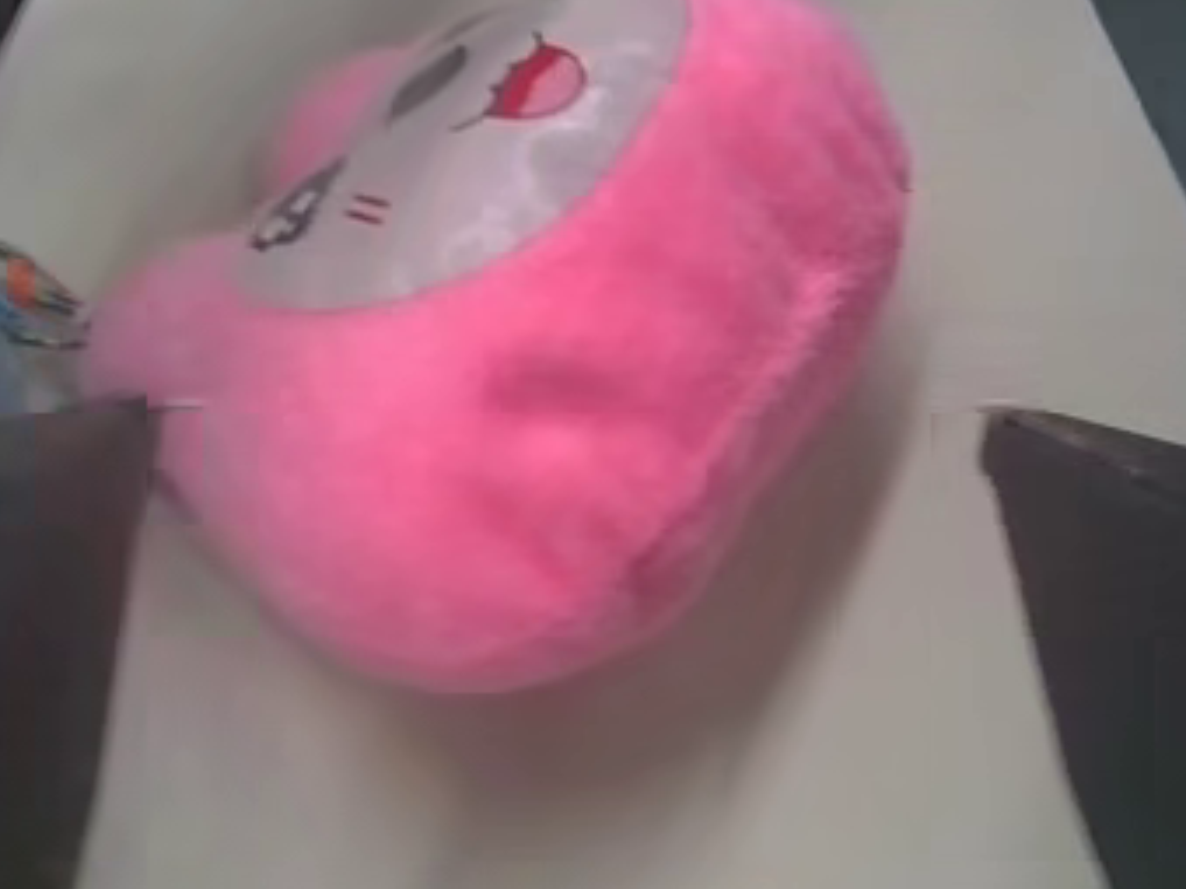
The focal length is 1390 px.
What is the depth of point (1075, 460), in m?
0.092
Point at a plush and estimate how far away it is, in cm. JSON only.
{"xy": [547, 288], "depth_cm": 14.1}
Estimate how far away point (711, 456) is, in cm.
14.5
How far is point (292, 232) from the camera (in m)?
0.169
